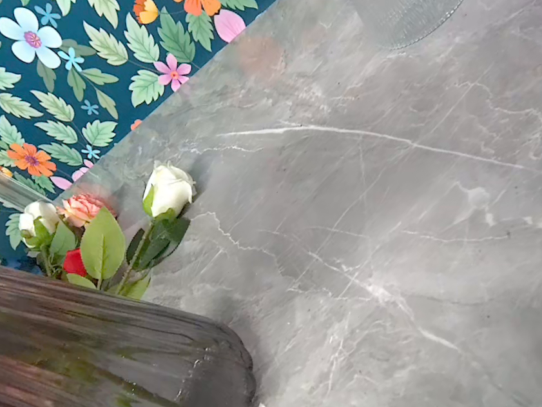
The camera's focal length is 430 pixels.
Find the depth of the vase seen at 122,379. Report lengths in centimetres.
23.5
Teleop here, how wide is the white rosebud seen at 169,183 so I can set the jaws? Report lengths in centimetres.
4.6
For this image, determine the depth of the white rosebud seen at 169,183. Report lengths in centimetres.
43.8
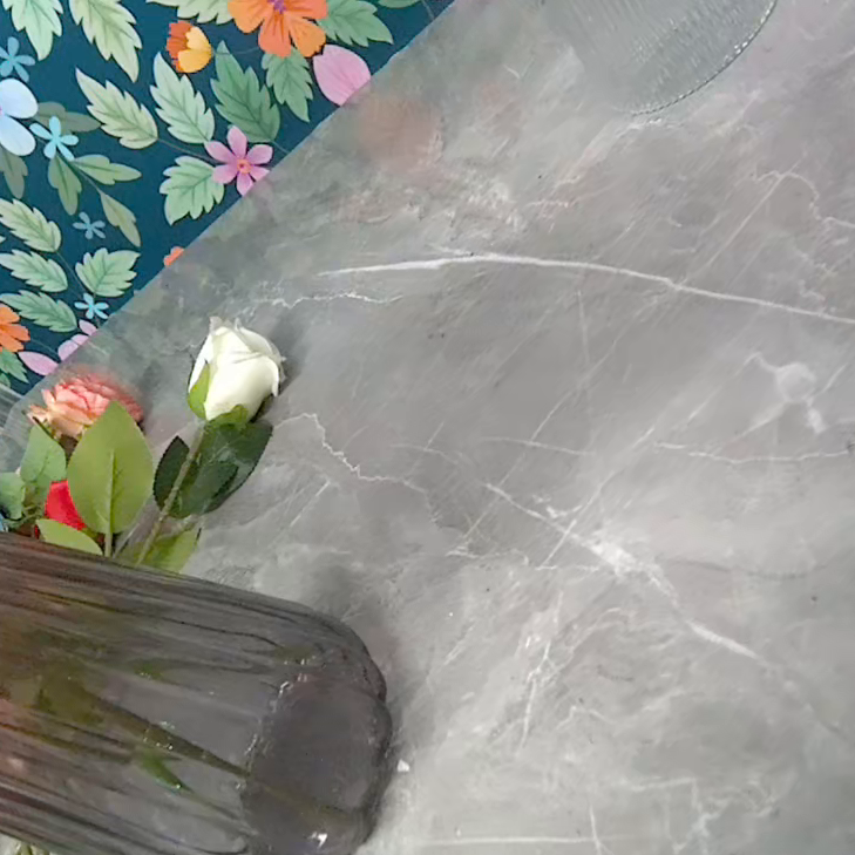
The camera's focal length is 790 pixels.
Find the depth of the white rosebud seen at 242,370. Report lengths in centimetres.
44.1
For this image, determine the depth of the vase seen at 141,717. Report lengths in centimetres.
23.4
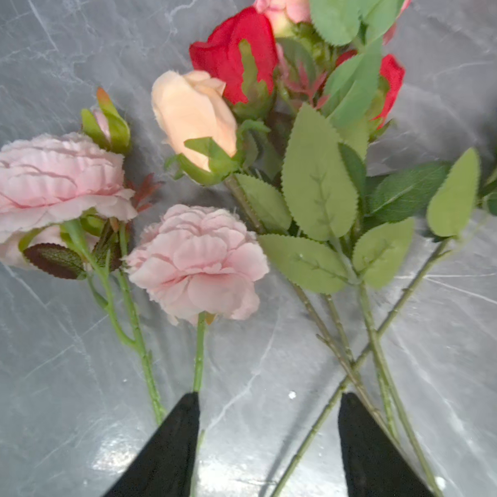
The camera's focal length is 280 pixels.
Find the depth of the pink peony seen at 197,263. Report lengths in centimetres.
14.0
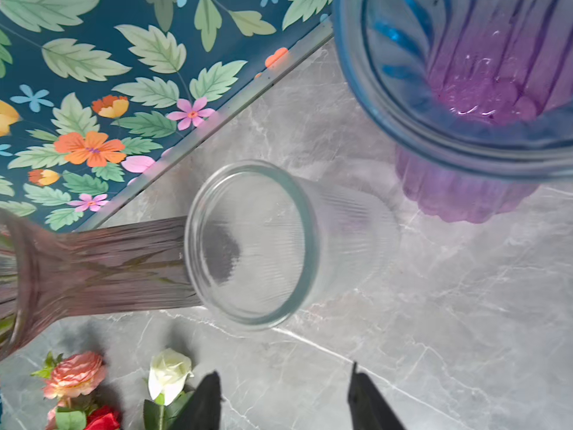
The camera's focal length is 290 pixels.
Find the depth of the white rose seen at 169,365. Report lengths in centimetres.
35.8
